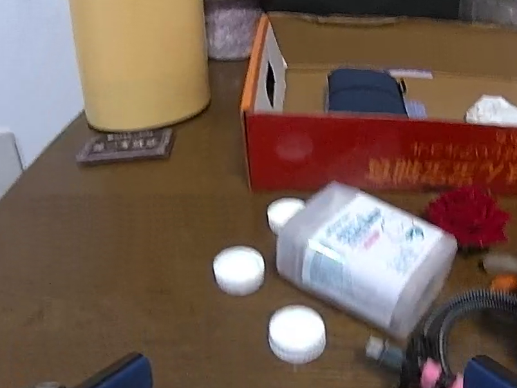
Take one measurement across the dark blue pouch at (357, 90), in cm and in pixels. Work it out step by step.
Real size ≈ 7.2 cm
Edges: (327, 89), (404, 94)
Apparent size = sqrt((404 - 327)^2 + (94 - 89)^2) = 77 px
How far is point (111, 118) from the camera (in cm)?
44.0
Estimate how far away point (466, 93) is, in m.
0.49
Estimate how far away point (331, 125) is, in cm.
31.9
